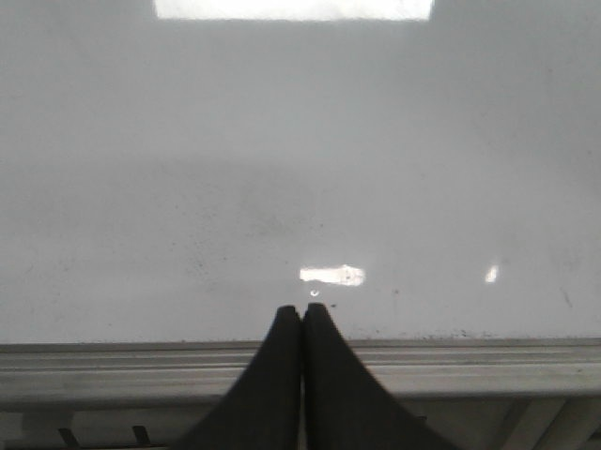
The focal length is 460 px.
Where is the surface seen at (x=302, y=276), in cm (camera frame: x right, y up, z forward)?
(-0.1, -2.2, 16.9)

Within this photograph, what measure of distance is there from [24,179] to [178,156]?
0.056 meters

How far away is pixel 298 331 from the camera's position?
0.319ft

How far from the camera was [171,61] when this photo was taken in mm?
177

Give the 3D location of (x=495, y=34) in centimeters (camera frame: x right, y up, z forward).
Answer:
(7.6, 7.2, 18.4)

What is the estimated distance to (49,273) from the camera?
165 millimetres

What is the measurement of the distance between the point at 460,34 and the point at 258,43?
8.0 cm

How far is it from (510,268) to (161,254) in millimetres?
130

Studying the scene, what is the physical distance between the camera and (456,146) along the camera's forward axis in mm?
178

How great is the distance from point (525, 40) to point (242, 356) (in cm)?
16.2

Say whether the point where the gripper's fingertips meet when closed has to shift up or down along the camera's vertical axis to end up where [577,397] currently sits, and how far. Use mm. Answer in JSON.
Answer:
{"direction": "down", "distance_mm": 31}

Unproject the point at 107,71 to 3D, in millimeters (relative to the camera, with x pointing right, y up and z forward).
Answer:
(-74, 54, 175)

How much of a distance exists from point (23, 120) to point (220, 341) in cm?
10.9

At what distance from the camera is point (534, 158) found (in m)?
0.180

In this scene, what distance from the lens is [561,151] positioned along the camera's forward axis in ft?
0.594

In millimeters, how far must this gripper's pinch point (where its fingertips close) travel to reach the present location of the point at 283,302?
48

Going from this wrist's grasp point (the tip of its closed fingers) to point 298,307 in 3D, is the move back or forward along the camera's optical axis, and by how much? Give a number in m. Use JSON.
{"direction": "forward", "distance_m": 0.046}

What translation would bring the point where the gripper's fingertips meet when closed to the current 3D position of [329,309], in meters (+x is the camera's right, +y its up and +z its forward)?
(0.008, -0.002, 0.047)

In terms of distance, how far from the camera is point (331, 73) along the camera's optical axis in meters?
0.179

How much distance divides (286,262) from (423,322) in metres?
0.054

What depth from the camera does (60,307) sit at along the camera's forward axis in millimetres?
162

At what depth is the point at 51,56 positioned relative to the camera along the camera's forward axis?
0.175 m
